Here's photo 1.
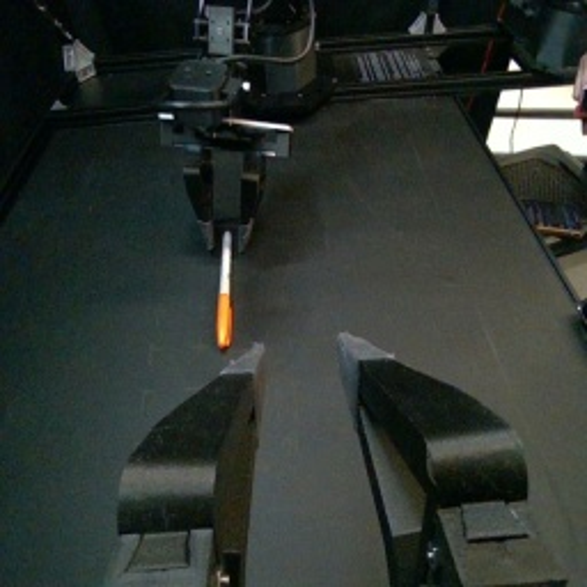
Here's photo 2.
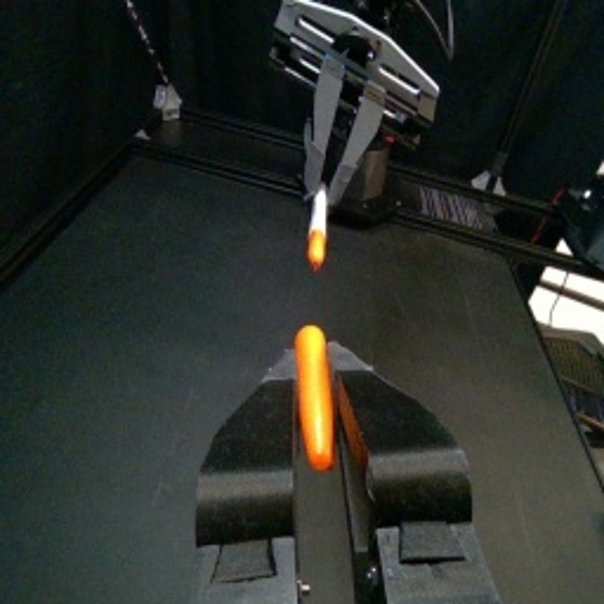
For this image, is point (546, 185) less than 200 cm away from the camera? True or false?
true
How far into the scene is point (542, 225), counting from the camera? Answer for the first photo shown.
About 70.6 cm.
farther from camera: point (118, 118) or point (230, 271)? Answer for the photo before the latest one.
It's point (118, 118).
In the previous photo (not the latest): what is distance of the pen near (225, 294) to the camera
40.1 cm from the camera.
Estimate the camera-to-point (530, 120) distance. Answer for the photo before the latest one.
Point (530, 120) sits about 102.7 cm away.
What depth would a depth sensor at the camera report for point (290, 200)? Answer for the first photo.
Around 51.6 cm.
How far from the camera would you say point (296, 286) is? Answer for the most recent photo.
About 54.9 cm.
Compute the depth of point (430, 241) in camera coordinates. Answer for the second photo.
Point (430, 241) sits about 69.3 cm away.
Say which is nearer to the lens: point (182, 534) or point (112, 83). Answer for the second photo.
Pretty sure it's point (182, 534).
